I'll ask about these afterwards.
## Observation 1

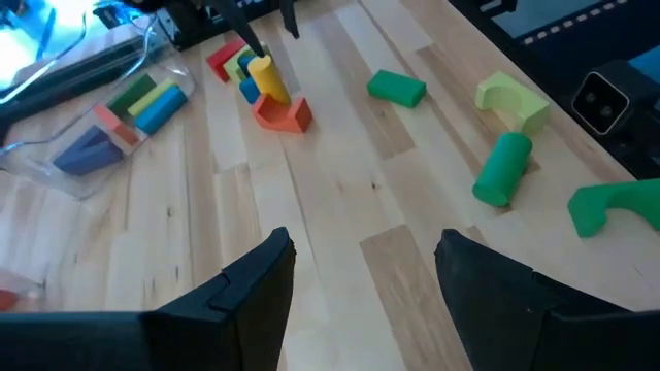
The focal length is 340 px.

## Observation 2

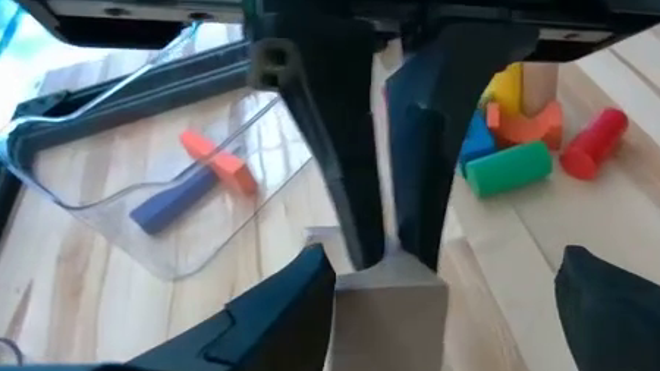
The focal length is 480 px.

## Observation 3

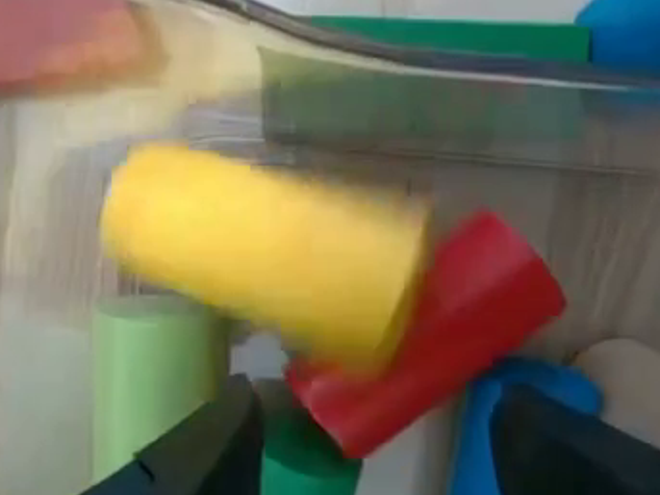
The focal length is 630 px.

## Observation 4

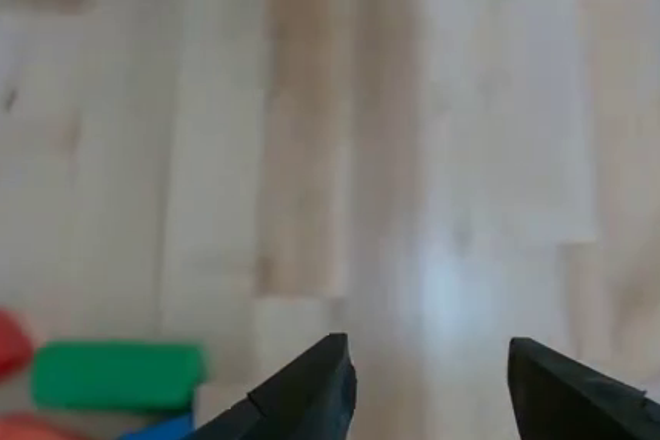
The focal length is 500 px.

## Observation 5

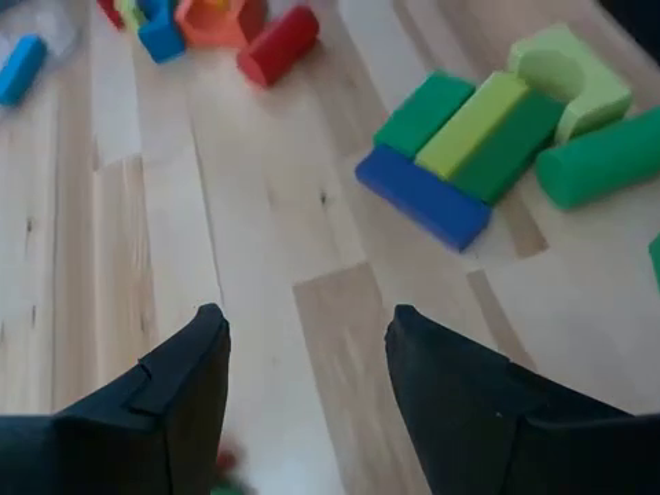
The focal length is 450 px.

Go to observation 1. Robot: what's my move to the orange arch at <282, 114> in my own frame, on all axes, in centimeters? left by 7.1, up by 0.4, forward by 30.7
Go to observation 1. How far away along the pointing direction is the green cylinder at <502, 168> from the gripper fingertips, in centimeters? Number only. 16.9
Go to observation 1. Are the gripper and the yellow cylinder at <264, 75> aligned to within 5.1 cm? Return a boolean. False
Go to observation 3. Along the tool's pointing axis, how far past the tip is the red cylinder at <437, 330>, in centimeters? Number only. 1.9
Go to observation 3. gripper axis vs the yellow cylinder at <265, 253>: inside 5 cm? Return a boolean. True
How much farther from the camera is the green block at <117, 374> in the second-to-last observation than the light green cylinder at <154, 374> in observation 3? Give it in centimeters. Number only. 7.2
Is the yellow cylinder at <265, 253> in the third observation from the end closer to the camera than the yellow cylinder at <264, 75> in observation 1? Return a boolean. True
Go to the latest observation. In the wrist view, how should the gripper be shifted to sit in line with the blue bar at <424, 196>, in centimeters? right by 7.5, up by 0.1
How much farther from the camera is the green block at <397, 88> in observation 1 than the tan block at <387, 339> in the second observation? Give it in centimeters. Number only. 25.3
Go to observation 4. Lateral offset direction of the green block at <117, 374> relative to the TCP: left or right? left
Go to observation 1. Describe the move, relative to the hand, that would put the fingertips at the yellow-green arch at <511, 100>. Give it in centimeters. right by 16.0, up by 2.7, forward by 23.2
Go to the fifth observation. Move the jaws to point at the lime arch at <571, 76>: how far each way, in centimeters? right by 15.3, up by 6.3
